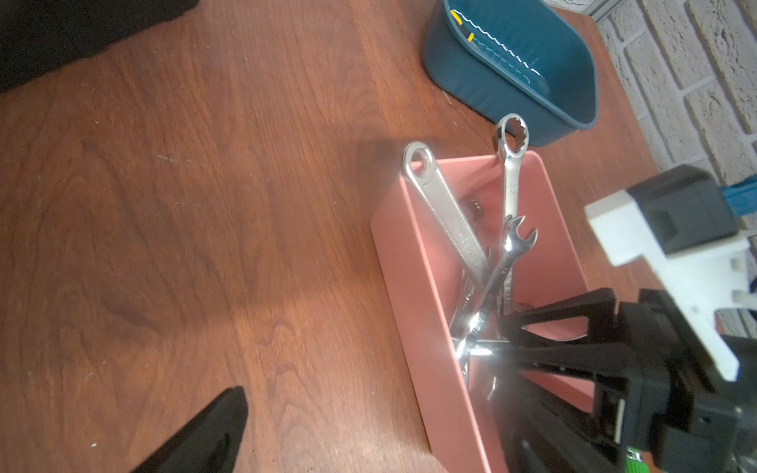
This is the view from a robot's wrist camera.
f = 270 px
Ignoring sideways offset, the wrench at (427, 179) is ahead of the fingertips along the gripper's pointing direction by 0.12 m.
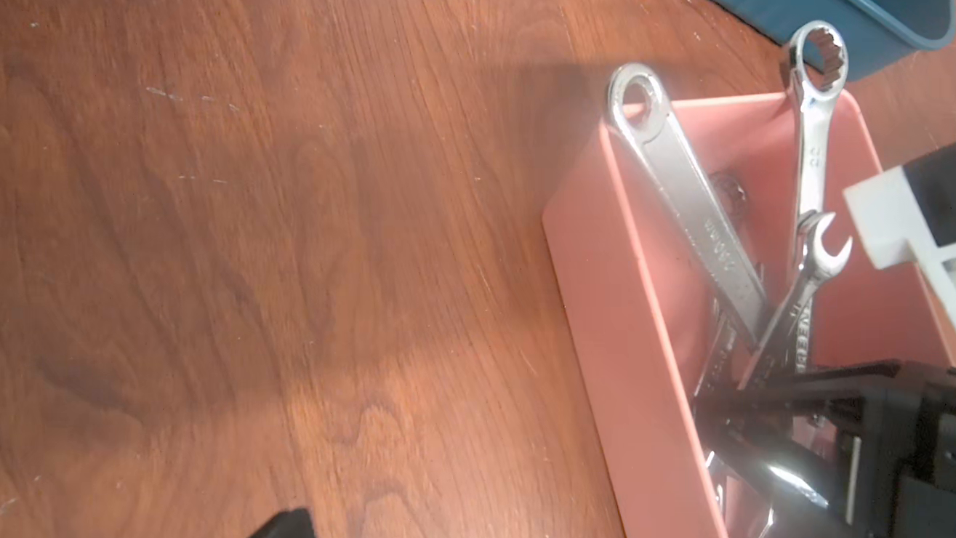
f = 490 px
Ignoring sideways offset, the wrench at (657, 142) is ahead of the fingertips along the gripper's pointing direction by 0.12 m.
